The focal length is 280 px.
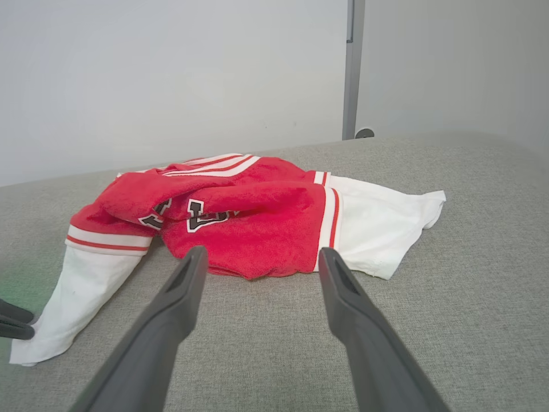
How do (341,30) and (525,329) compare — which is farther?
(341,30)

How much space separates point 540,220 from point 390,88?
0.45 meters

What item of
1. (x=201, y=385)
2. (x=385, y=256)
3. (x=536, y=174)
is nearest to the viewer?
(x=201, y=385)

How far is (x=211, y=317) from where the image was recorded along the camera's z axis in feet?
0.70

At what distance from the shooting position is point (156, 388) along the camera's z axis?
0.196 feet

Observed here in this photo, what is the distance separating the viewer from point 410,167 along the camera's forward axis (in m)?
0.35

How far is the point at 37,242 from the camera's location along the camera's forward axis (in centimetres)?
30.9

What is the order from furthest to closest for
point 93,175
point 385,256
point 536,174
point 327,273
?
point 93,175 > point 536,174 > point 385,256 > point 327,273

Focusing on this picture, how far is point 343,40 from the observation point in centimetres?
53.7

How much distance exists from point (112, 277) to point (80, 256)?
0.03 m

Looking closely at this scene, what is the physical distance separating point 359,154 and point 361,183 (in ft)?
0.32

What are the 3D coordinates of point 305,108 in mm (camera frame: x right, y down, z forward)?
(63, -203, 608)

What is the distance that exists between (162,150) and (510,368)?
672 millimetres

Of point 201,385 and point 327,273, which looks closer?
point 327,273

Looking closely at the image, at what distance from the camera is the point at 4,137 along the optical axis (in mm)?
614

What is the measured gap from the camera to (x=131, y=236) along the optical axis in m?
0.23

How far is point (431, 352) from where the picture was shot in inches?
7.25

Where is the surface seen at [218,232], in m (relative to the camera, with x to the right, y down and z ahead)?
(-0.048, 0.022, 0.235)

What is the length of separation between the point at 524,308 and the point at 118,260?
1.048ft

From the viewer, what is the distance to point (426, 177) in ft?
1.09

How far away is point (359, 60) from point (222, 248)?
21.03 inches

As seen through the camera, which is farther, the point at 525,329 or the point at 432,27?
the point at 432,27

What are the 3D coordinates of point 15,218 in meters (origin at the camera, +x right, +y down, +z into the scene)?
(-0.357, 0.017, 0.360)
